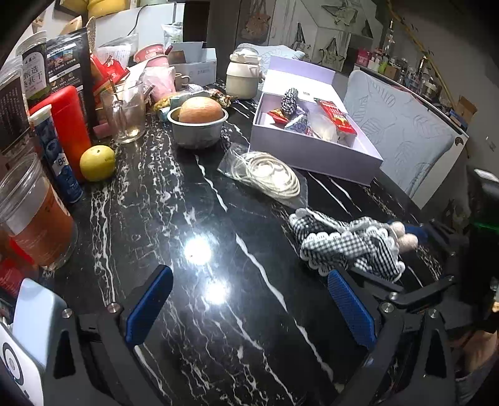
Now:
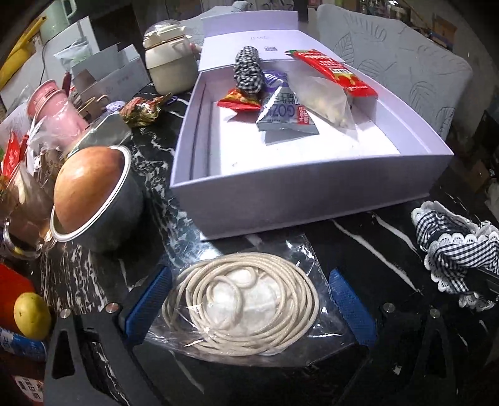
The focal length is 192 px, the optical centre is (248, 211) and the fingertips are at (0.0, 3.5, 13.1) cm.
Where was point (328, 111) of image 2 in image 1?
[324, 135]
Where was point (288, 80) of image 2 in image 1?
[308, 113]
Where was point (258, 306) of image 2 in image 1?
[279, 176]
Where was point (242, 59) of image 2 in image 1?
[288, 94]
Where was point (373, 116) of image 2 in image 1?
[351, 145]
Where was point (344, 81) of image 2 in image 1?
[338, 122]
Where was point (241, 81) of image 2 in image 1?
[284, 106]
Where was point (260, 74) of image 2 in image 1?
[295, 105]
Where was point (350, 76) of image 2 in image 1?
[343, 120]
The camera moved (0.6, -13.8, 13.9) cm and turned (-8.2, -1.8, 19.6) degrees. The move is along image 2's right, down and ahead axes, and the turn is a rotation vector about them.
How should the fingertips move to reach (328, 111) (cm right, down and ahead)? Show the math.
Same point in image 1: (324, 135)
Lens distortion: too large to triangulate
Estimated depth ≈ 19.0 cm
Right of the camera ≈ 9.4 cm
Down from the camera ≈ -11.8 cm
Offset = (right, down, depth) − fingertips = (9.4, -11.8, 19.0) − (0.0, 3.5, 13.1) = (9.4, -15.3, 5.9) cm
Between the fingers? no
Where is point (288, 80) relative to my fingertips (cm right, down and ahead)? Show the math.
Same point in image 1: (308, 113)
Lens distortion: too large to triangulate
Estimated depth ≈ 20.0 cm
Right of the camera ≈ 5.1 cm
Down from the camera ≈ -16.7 cm
Offset = (right, down, depth) − fingertips = (5.1, -16.7, 20.0) − (0.0, 3.5, 13.1) = (5.1, -20.2, 6.9) cm
Between the fingers? no
